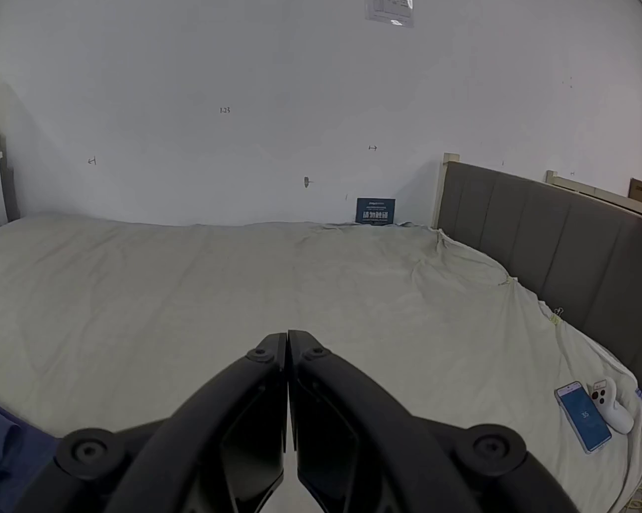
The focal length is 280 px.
What's the distance to the spot at (540, 161) from the camera position, in centimeters? Roughly is fine. Answer in a sentence.
=> The spot at (540, 161) has a depth from the camera of 127 centimetres.
What depth does the camera see the spot at (393, 248) at, in centimeters? Roughly is fine. Answer in a sentence.
=> Seen from the camera, the spot at (393, 248) lies at a depth of 94 centimetres.
In terms of depth, which comes first from the camera: the spot at (204, 303) or the spot at (171, 58)? Answer in a sentence.
=> Between the spot at (204, 303) and the spot at (171, 58), the one that comes first in depth is the spot at (204, 303).
Looking at this photo, what's the depth of the spot at (370, 78), in centimeters? Roughly is fine. Answer in a sentence.
=> From the viewpoint of this photo, the spot at (370, 78) is 99 centimetres away.
If I'm looking through this camera, how far away is the spot at (168, 206), in centimeters? Roughly is fine. Tell me briefly.
=> The spot at (168, 206) is at a depth of 108 centimetres.
Depth of the spot at (225, 225) from the viewer, in centimeters? Roughly is fine. Answer in a sentence.
=> The distance between the lens and the spot at (225, 225) is 116 centimetres.
